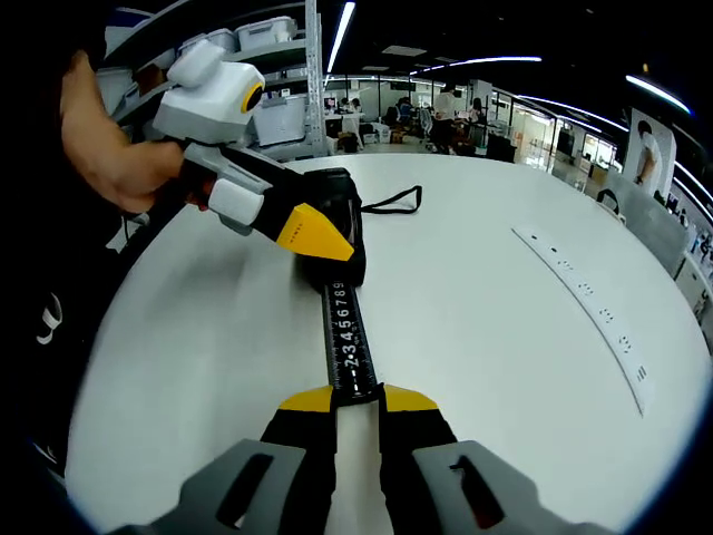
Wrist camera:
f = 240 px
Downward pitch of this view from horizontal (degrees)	39
